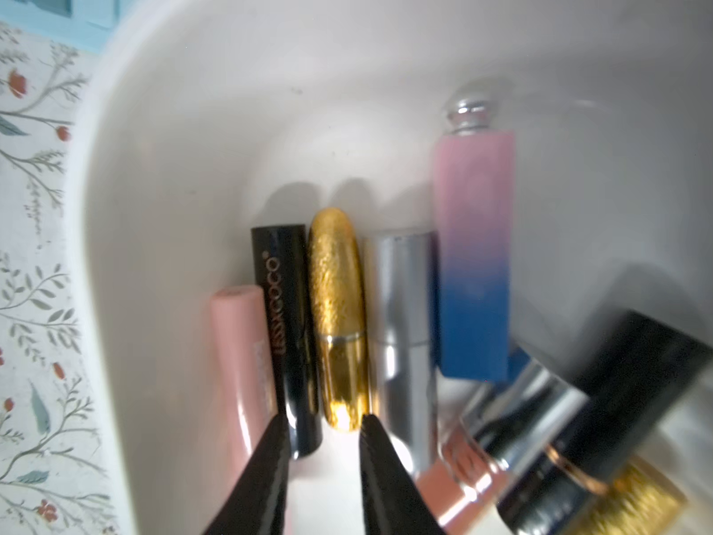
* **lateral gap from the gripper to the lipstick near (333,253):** Right by 0.1 centimeters
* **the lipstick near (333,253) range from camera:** 9.9 centimeters
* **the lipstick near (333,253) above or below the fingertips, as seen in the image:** Above
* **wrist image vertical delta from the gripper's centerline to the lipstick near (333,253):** Up by 4.6 centimeters
